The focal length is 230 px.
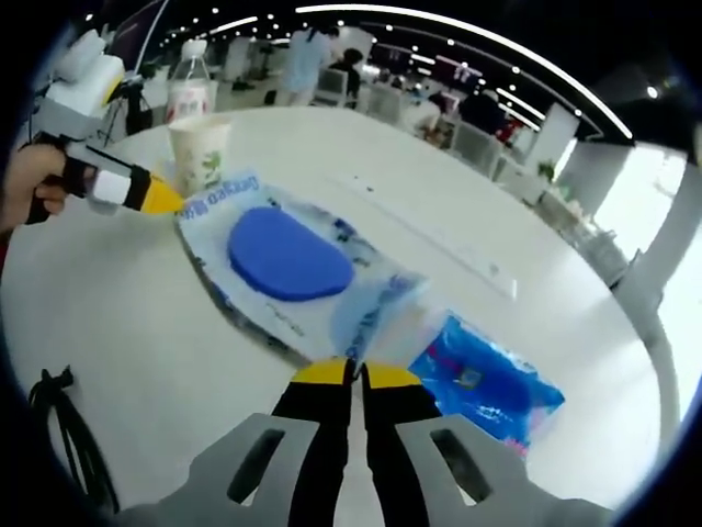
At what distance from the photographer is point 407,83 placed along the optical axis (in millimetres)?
2400

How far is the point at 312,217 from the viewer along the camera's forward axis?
0.715 feet

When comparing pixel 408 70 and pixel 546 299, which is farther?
pixel 408 70

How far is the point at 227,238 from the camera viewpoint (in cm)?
16.8

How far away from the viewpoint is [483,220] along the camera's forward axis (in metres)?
0.366

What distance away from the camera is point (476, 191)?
0.485 meters

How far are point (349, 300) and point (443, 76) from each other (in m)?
3.108

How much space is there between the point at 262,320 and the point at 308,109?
2.505 feet

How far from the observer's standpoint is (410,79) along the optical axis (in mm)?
2343

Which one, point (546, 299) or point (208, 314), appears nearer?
point (208, 314)

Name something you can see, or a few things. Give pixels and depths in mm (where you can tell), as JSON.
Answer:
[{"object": "clear water bottle", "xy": [189, 93]}, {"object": "black cable", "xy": [66, 439]}, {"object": "blue tissue packet", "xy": [488, 384], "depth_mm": 116}, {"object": "cream paper cup", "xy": [202, 154], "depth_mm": 166}]

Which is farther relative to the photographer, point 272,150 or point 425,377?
point 272,150

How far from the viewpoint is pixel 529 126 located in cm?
329.7

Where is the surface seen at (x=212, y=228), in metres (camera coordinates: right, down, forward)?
(-0.121, -0.026, 0.169)

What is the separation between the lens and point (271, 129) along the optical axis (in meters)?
0.410

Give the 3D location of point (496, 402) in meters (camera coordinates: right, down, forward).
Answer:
(0.094, 0.096, 0.113)

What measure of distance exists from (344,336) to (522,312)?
21.7 cm

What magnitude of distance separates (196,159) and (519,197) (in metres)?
2.943
